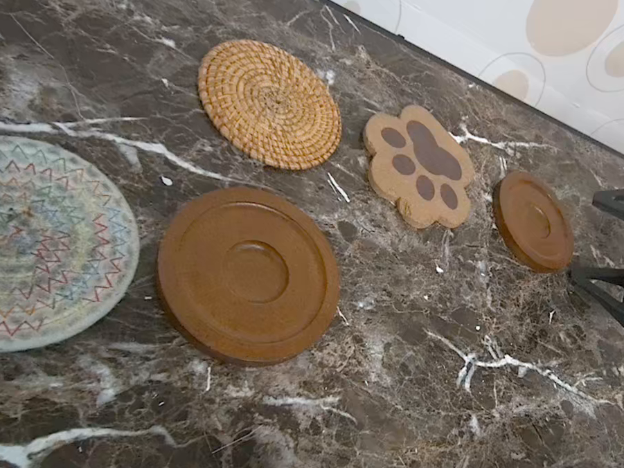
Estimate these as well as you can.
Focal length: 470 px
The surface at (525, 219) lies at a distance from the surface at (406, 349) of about 20.7 cm.
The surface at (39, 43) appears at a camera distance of 33.8 cm.
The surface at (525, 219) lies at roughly 44.2 cm from the camera.
